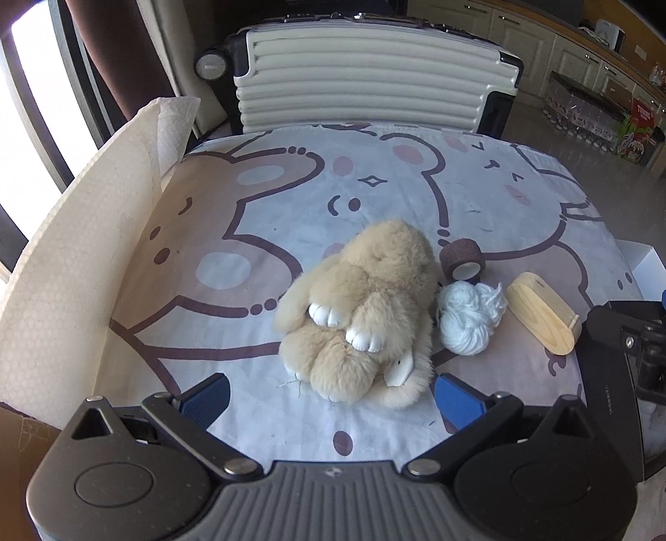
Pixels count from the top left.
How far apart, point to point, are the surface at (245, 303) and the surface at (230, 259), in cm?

I get 6.1cm.

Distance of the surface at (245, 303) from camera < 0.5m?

Yes

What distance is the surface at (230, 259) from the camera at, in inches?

I'd say 12.7in.

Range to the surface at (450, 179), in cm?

The depth is 39.4cm.

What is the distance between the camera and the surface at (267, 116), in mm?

Somewhere near 441mm.

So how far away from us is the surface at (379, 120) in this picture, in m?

Close to 0.459m.

